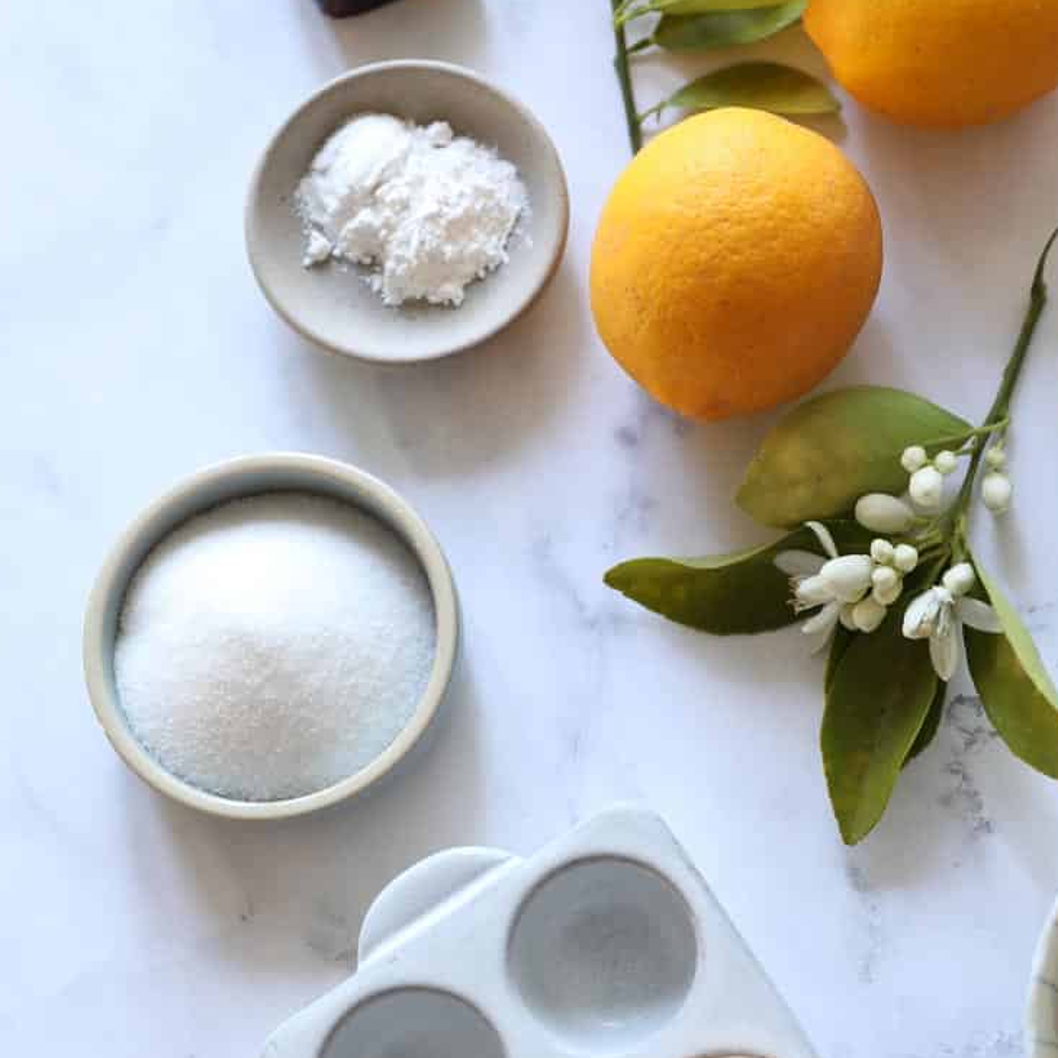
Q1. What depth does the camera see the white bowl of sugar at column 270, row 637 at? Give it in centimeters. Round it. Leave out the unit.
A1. 81

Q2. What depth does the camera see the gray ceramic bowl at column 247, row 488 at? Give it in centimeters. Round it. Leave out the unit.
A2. 83

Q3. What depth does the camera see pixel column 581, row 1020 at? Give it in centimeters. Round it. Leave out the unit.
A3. 80

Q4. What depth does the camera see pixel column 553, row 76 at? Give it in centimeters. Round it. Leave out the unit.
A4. 87

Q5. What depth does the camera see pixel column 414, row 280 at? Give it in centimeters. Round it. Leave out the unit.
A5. 83

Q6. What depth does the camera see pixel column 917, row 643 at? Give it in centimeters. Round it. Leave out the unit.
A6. 82

